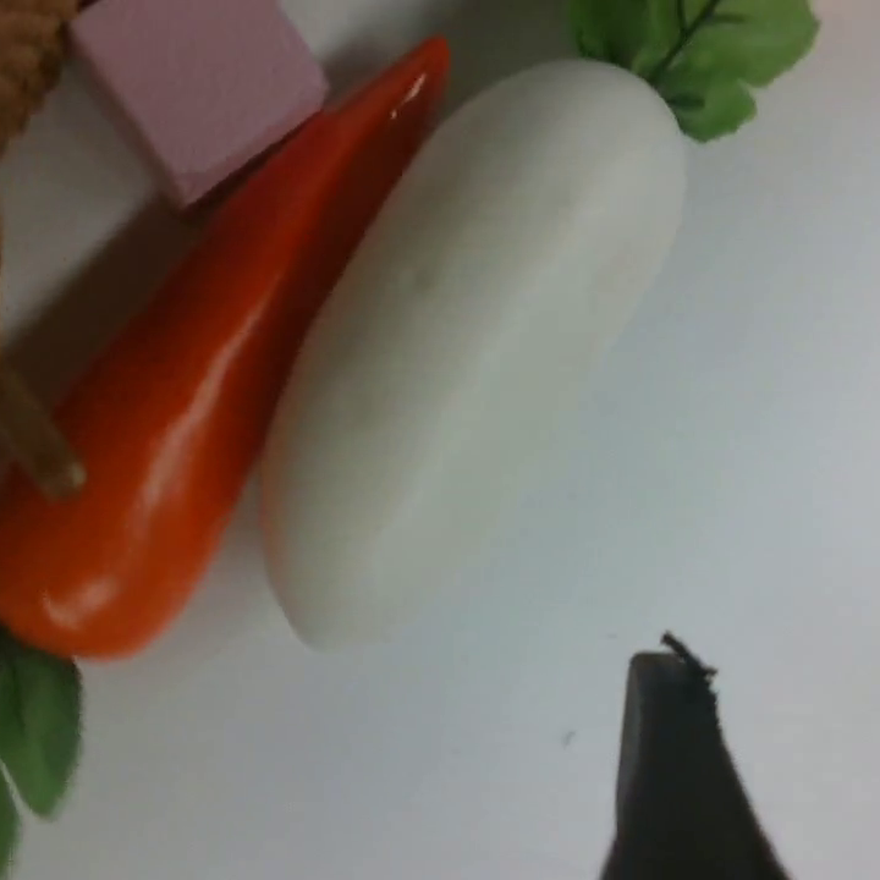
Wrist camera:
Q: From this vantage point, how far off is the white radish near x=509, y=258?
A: 19.1 centimetres.
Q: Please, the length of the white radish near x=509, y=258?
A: 11.8 centimetres.
